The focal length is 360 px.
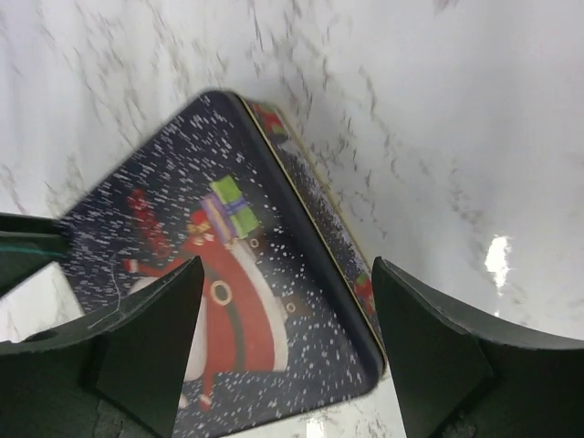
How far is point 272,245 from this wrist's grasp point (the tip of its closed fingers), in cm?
2.6

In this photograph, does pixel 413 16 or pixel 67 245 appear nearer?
pixel 413 16

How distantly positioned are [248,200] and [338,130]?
7.6 centimetres

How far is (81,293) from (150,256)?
6.7 centimetres

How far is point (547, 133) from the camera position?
0.17 meters

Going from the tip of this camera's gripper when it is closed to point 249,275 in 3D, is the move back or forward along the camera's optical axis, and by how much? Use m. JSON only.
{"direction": "forward", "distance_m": 0.030}

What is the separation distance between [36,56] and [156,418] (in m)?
0.36

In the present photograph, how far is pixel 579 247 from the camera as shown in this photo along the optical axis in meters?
0.17

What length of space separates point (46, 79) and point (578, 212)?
0.41m

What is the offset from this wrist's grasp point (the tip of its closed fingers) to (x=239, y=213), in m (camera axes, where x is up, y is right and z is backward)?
(0.024, -0.023, -0.028)

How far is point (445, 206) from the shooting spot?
0.636 ft

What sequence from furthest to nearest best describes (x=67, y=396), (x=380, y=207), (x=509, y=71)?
1. (x=380, y=207)
2. (x=509, y=71)
3. (x=67, y=396)

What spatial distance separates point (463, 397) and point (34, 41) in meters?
0.41

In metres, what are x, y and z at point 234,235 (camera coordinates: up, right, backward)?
(-0.008, -0.028, -0.179)

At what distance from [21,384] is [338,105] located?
196mm

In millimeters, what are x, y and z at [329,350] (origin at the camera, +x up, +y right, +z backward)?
(-62, 19, -169)

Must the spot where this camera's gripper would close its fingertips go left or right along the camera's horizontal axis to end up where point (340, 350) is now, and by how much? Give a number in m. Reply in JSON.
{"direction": "right", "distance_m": 0.026}

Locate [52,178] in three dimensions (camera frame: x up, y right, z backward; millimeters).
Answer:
(39, -226, -336)

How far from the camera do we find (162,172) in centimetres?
19.0

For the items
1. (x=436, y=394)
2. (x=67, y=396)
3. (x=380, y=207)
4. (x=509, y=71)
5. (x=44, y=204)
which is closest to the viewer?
(x=67, y=396)

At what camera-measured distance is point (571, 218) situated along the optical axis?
0.17m

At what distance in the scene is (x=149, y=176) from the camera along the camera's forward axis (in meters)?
0.19

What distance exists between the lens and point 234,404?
195 mm

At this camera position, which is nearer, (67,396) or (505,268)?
(67,396)

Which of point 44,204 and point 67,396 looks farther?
point 44,204

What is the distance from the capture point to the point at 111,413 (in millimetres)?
75

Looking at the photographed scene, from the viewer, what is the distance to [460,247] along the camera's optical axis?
0.19 meters
